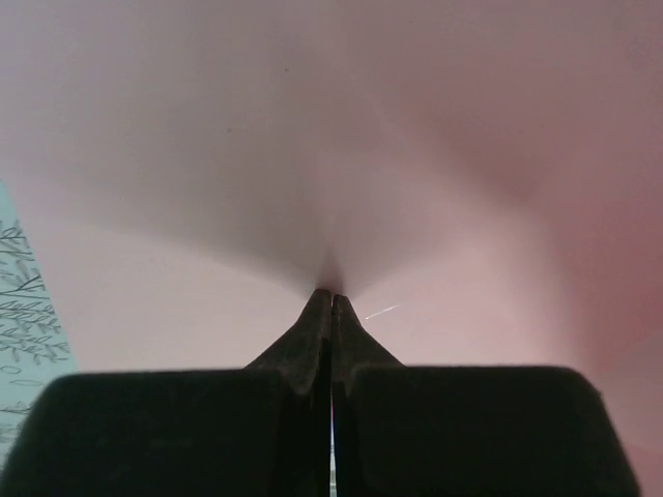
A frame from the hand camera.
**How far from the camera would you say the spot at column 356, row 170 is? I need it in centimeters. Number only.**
11.3

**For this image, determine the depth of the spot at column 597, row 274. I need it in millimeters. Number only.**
156

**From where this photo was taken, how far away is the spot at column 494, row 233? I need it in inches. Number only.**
5.3

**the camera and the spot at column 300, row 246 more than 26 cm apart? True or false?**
False

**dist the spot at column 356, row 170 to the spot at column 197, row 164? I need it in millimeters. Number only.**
43

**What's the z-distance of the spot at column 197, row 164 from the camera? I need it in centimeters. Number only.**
10.7

